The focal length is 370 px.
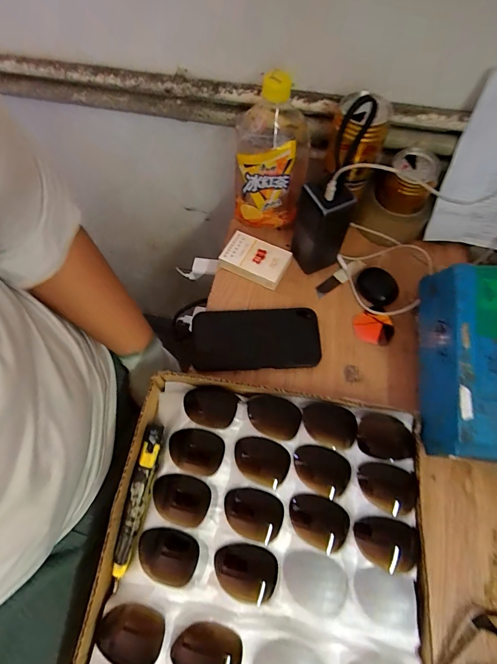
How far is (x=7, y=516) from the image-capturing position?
0.967 ft

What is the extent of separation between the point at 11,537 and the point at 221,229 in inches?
23.21

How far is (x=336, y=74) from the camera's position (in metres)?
0.42

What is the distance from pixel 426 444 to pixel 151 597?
0.32m

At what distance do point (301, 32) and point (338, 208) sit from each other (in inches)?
6.99

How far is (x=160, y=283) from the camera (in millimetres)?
907

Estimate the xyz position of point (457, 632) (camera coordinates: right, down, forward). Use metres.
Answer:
(0.203, 0.291, 0.355)

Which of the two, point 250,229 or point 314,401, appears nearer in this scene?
point 314,401

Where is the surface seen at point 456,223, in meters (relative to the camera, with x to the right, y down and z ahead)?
(0.307, -0.160, 0.540)

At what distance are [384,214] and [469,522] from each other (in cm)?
40.0

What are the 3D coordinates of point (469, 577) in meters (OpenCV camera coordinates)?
(0.230, 0.255, 0.380)

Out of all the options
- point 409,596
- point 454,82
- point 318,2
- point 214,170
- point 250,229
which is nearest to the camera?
point 318,2

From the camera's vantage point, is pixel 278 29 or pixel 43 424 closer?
pixel 43 424

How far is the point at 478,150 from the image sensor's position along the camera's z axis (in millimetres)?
460

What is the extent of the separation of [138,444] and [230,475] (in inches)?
3.95

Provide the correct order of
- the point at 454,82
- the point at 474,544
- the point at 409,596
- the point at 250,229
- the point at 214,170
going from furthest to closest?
1. the point at 214,170
2. the point at 250,229
3. the point at 454,82
4. the point at 474,544
5. the point at 409,596

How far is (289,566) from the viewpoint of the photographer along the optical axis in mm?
351

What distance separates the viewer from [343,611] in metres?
0.34

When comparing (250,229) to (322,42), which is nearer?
(322,42)

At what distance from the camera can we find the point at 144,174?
27.31 inches

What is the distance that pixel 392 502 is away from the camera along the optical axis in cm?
40.5

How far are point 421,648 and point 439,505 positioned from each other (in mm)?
134

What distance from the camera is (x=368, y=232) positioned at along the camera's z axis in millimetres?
530
